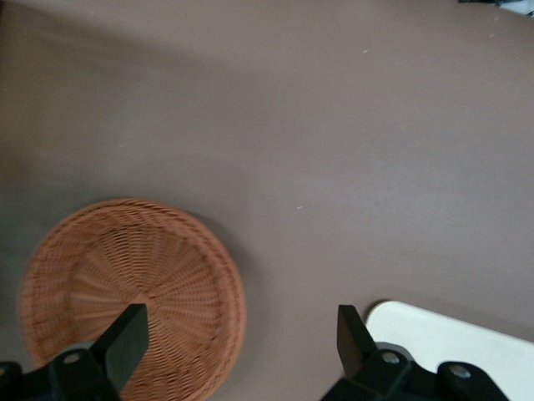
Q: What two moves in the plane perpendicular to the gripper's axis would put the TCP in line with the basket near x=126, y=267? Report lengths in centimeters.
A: Left 18.5 cm, down 8.1 cm.
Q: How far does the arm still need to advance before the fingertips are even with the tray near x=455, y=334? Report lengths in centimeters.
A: About 26.6 cm.
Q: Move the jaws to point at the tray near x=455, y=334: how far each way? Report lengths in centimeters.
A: Right 27.9 cm, down 17.8 cm.
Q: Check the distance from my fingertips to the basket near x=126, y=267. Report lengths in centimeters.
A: About 34.2 cm.
